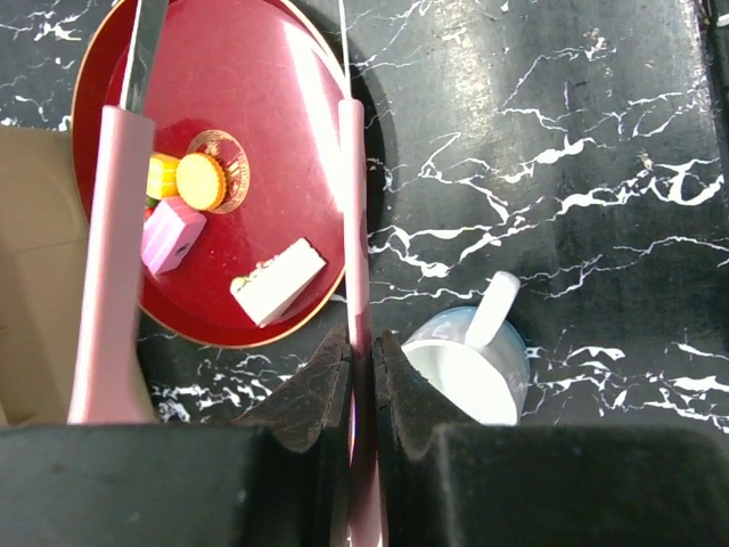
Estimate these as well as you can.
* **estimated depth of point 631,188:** 30.1 centimeters
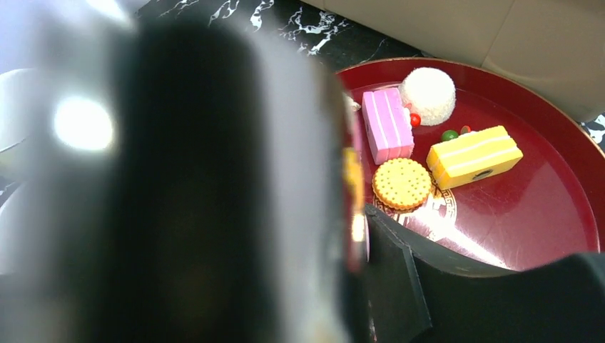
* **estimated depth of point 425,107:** 28.7 centimeters
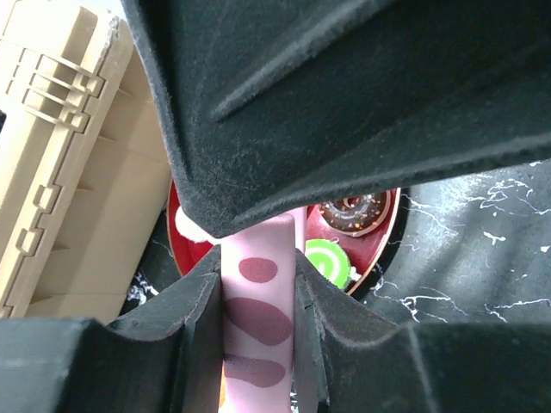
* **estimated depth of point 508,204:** 31.2 centimeters
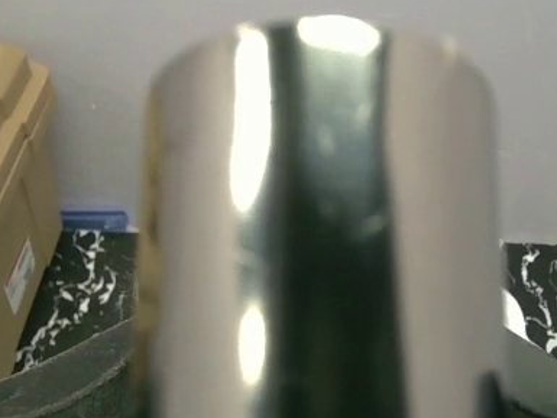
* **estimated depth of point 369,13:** 49.7 centimeters
